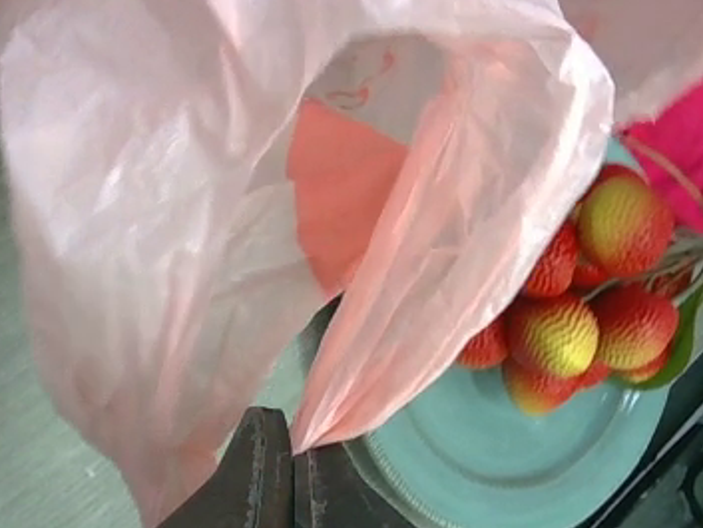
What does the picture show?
A dark gripper holds a thin pinkish plastic bag over a pale surface, beside a light teal plate with red and yellow bumpy fruit on it.
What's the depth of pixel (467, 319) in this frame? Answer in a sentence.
The distance between the lens and pixel (467, 319) is 13.2 centimetres.
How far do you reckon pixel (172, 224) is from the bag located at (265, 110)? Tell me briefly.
Straight-line distance, pixel (172, 224) to the bag located at (265, 110): 2.9 centimetres.
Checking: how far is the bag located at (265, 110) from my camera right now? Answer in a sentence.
The estimated depth of the bag located at (265, 110) from the camera is 14.6 centimetres.
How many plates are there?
One plate
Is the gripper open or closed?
Closed on the plastic
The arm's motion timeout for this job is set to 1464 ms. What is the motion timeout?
1464 ms
